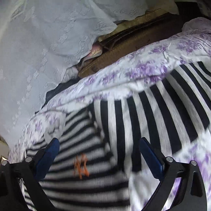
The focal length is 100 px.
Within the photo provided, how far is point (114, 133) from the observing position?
0.523ft

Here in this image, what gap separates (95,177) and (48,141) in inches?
9.56

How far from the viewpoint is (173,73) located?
0.510ft

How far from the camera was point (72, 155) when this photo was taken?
0.18m

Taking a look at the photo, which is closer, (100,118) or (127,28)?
(100,118)

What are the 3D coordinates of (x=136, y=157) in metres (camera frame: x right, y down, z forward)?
(0.043, 0.069, 0.116)

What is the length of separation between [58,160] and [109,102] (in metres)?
0.18

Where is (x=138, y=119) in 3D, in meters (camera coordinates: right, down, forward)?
(0.053, 0.022, 0.154)

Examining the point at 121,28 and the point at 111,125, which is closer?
the point at 111,125

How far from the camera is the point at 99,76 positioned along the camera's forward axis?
0.887 ft

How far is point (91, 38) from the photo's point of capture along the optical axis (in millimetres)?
359

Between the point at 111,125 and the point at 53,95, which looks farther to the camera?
the point at 53,95

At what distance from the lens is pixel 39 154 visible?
0.07 metres

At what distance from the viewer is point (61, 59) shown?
1.366 ft

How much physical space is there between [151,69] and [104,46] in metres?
0.33

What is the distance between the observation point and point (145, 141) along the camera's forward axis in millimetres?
97

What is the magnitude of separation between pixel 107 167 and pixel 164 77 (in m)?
0.19

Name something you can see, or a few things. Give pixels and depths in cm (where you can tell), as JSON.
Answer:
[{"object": "white lace curtain", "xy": [26, 56]}, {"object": "small orange logo", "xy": [81, 165], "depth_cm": 15.4}]
